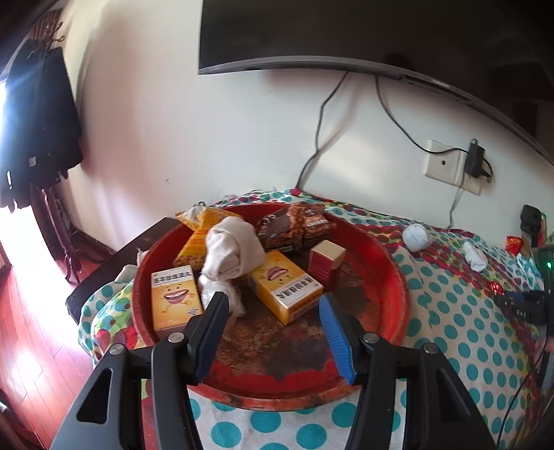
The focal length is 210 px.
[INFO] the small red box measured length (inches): 2
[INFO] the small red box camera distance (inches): 8
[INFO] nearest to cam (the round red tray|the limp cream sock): limp cream sock
